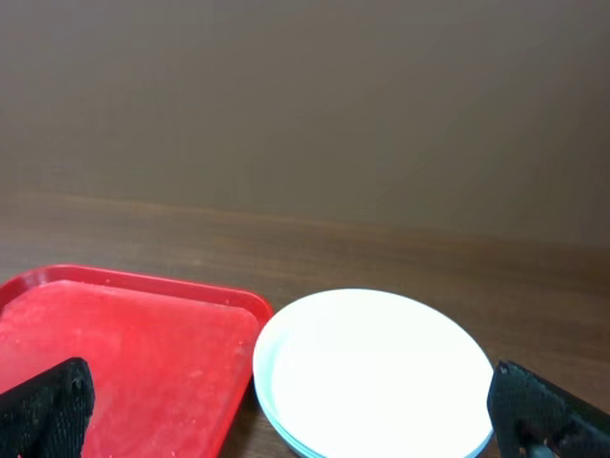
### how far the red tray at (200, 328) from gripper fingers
Right now, the red tray at (200, 328) is 31.8 centimeters from the gripper tips.

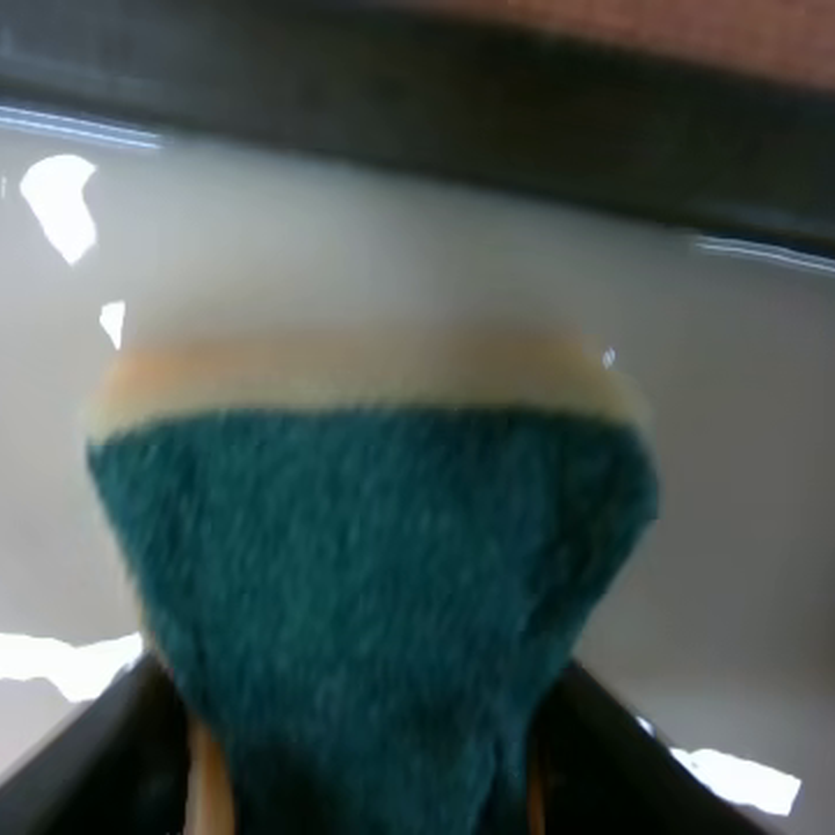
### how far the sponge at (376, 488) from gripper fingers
Right now, the sponge at (376, 488) is 3.3 centimeters from the gripper tips.

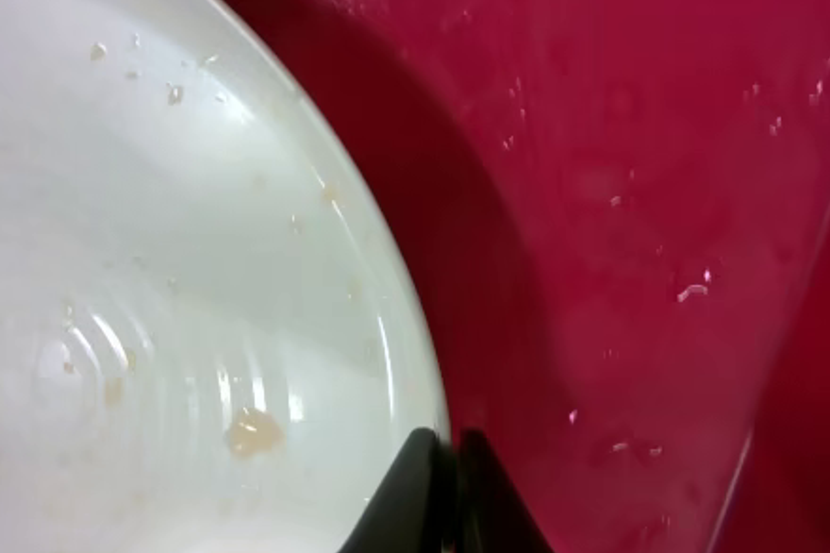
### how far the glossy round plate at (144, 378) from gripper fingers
Right now, the glossy round plate at (144, 378) is 6.1 centimeters from the gripper tips.

